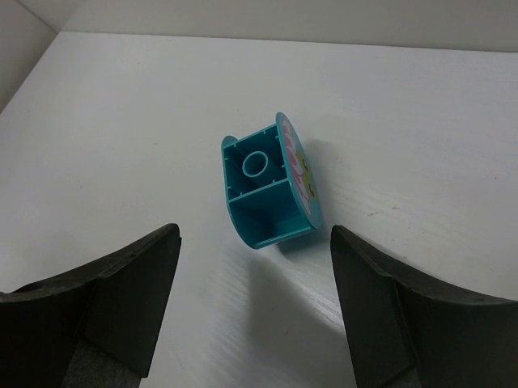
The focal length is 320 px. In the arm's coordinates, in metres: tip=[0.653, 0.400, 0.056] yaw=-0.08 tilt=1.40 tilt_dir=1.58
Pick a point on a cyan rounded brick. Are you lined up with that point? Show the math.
Cyan rounded brick: pixel (268, 190)
Where the gripper would land if lowered vertically: (253, 232)
Offset right in the image ≈ 0.016 m
Offset up in the image ≈ 0.009 m
Image right, in the arm's axes = (cos(yaw), sin(yaw)) = (cos(-0.08), sin(-0.08)) = (0.997, -0.080)
Image up, in the arm's axes = (-sin(yaw), cos(yaw)) = (0.080, 0.997)
Move = offset right × image right + offset up × image up = 0.016 × (0.997, -0.080) + 0.009 × (0.080, 0.997) = (0.017, 0.008) m
Goal = tip + move = (0.653, 0.400) + (0.017, 0.008) = (0.670, 0.408) m
Distance to move = √(0.017² + 0.008²) = 0.019 m
Lined up (within 0.02 m)? 0.019 < 0.02, so yes
